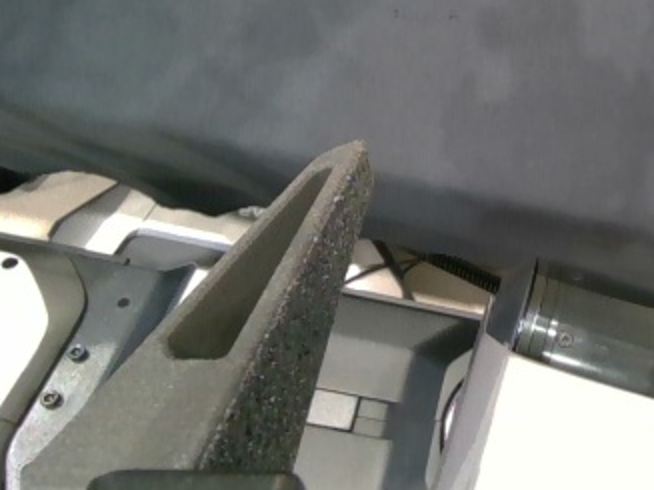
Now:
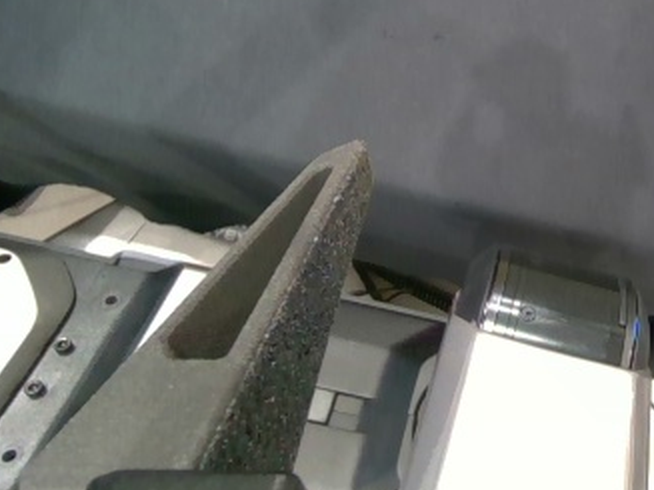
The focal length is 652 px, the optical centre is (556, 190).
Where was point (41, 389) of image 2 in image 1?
[57, 398]
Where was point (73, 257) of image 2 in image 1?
[81, 257]
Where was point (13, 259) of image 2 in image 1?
[19, 262]
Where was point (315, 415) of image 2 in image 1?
[337, 420]
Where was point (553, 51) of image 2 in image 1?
[577, 26]
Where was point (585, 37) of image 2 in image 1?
[611, 10]
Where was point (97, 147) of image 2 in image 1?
[98, 141]
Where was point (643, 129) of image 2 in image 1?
out of view
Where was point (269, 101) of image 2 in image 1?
[275, 90]
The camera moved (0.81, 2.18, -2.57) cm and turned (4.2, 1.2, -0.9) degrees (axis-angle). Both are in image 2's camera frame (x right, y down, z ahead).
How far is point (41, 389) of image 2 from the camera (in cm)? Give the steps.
In image 1: (57, 398)
Lens distortion: too large to triangulate
Depth by eye ≈ 35.5 cm
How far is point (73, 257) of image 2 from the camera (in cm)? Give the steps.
In image 1: (81, 257)
Lens distortion: too large to triangulate
Depth by eye ≈ 40.4 cm
